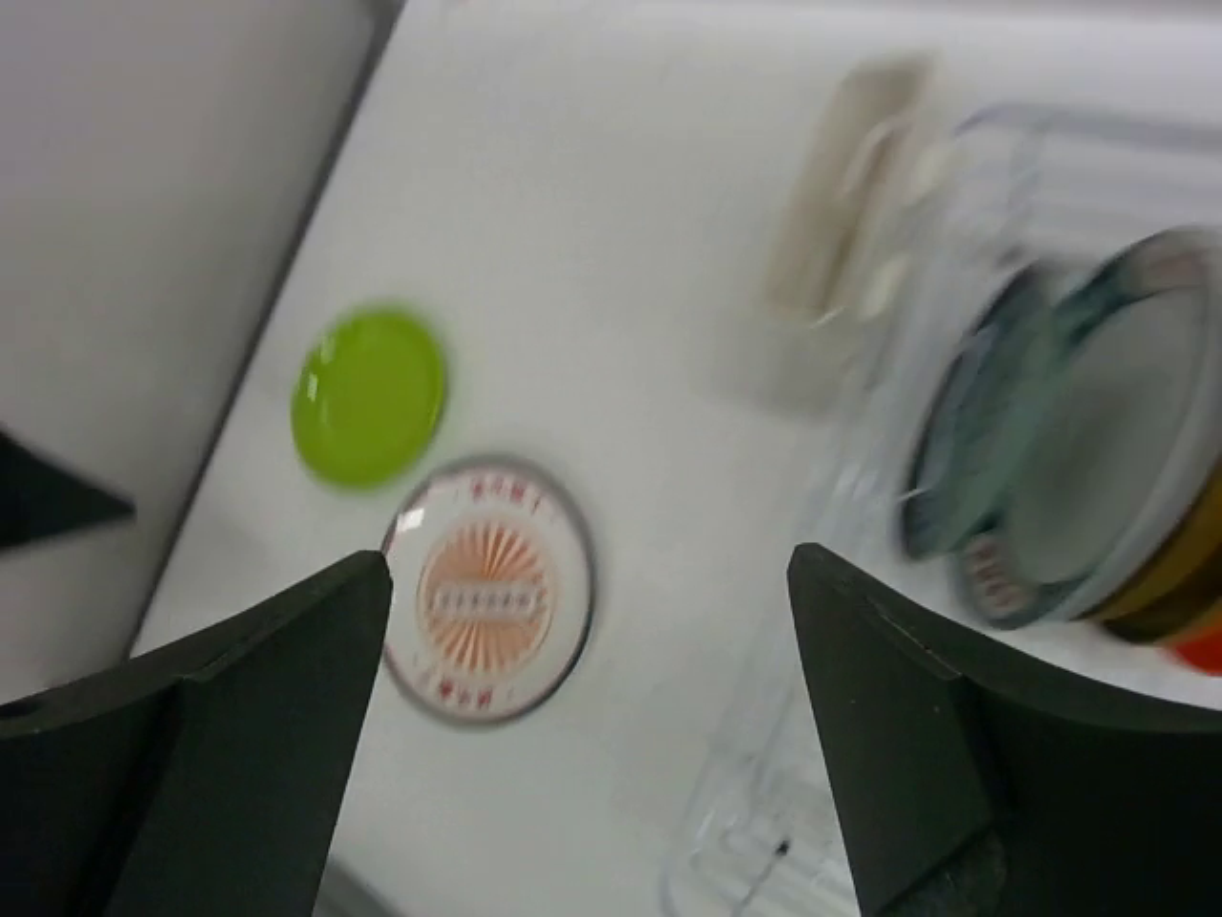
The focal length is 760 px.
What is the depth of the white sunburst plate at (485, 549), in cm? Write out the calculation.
Physical size ≈ 17.5 cm
Opposite edges: (486, 459), (490, 723)
Size in the image = √((490 - 486)² + (723 - 459)²) = 264 px
Distance from the camera = focal length · physical size / size in the image = 760 · 17.5 / 264 = 50.4 cm
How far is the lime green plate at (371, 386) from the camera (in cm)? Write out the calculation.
Physical size ≈ 14.4 cm
Opposite edges: (315, 470), (422, 327)
Size in the image = √((422 - 315)² + (470 - 327)²) = 179 px
Distance from the camera = focal length · physical size / size in the image = 760 · 14.4 / 179 = 61.1 cm
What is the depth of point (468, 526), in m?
0.53
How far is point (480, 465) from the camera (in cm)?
54.7
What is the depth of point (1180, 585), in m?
0.27
